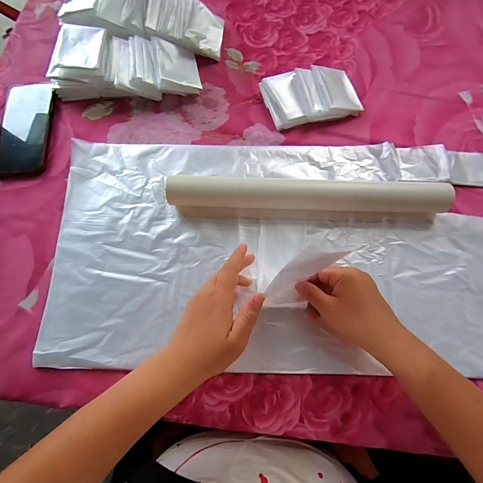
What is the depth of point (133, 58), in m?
0.377
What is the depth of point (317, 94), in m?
0.389
